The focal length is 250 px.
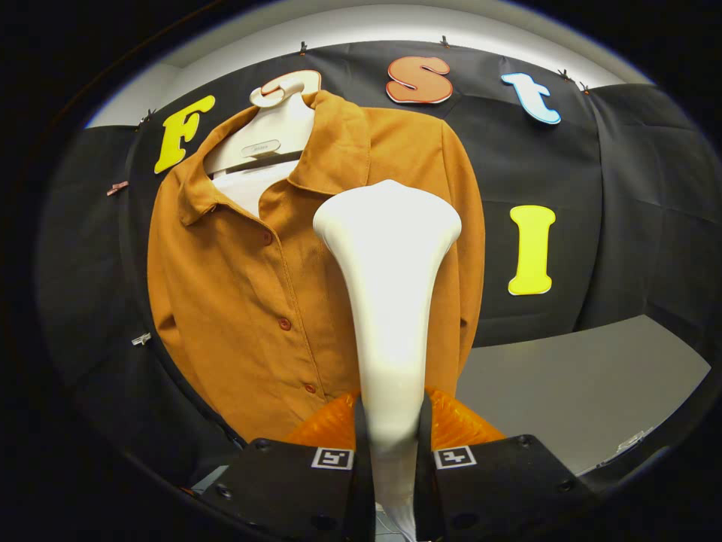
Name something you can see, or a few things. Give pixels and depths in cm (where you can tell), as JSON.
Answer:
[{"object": "white garment steamer", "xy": [387, 256]}, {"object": "brown shirt", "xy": [262, 301], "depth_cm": 24.2}, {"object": "white hanger", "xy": [269, 135]}]

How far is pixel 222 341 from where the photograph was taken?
0.259 meters

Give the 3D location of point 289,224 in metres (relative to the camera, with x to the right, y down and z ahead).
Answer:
(-0.068, -0.050, 0.223)

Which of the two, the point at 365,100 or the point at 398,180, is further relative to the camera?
the point at 365,100

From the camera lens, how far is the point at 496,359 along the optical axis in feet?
1.030

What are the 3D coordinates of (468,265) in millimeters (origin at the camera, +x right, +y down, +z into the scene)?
(101, -7, 218)

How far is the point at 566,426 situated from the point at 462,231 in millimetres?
291

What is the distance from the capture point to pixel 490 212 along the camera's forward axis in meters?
0.596

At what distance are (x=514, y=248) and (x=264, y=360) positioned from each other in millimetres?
694

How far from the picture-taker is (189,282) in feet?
0.818

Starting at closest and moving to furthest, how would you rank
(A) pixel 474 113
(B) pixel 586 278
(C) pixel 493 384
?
(C) pixel 493 384
(A) pixel 474 113
(B) pixel 586 278

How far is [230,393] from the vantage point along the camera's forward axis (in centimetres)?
27.0

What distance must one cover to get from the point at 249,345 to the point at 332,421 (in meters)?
0.205

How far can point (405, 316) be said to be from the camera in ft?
0.351

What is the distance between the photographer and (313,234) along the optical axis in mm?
227

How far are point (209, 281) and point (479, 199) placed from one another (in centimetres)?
31.6

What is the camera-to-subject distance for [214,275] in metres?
0.246

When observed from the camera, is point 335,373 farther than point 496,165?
No
